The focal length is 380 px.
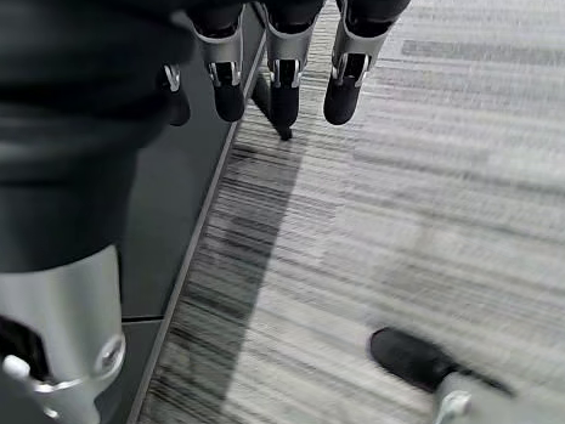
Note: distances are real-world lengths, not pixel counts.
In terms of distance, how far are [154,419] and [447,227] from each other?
56.8 cm

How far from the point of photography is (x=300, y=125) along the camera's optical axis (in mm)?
685

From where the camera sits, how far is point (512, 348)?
1.691ft

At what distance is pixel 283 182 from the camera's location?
2.183 feet

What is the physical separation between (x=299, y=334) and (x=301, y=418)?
0.12 m

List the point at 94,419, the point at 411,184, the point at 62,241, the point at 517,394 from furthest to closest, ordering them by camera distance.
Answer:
the point at 411,184 > the point at 517,394 > the point at 94,419 > the point at 62,241

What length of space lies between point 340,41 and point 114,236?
101 mm

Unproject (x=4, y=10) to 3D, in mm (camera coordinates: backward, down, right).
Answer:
(-42, -23, -31)

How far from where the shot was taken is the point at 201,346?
63.9 cm

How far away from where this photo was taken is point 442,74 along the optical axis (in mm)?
632

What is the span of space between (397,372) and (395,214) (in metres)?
0.23

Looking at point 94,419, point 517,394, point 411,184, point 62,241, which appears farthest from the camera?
point 411,184

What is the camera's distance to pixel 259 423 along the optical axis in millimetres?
589

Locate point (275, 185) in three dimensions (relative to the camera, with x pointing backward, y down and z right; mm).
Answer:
(-669, -47, -13)

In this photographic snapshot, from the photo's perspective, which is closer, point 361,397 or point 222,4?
point 222,4

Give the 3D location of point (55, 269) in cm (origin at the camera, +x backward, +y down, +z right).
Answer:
(-6.4, 1.0, -3.9)

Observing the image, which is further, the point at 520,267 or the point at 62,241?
the point at 520,267

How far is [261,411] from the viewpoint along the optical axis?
59.1 cm

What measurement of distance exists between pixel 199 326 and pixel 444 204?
437 millimetres

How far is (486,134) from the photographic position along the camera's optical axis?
589 millimetres

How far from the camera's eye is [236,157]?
0.71m

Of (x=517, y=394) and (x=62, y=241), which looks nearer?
(x=62, y=241)

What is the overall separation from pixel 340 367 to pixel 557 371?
26.9 cm
